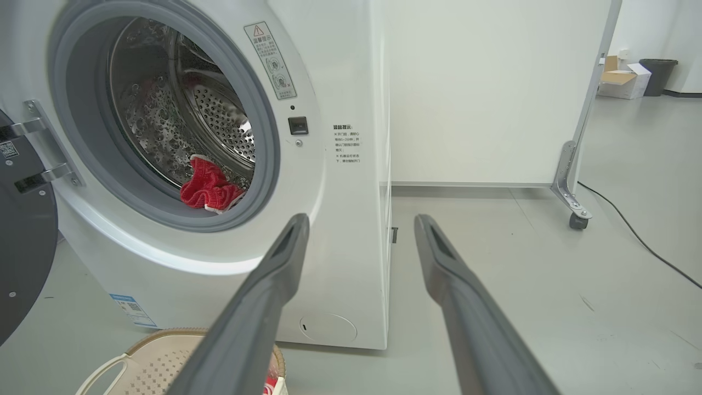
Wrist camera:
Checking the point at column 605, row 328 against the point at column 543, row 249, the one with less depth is the point at column 605, row 328.
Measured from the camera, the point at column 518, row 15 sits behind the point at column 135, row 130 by 22 centimeters.
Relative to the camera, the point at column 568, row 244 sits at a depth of 74 centimeters.
